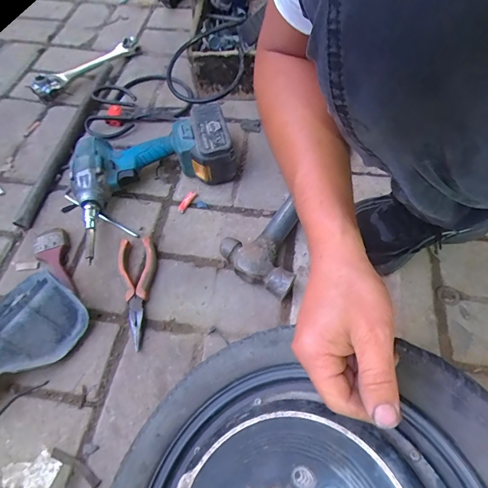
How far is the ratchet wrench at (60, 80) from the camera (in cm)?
72.8
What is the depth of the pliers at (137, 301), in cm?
47.2
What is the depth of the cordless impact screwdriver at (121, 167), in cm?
54.0
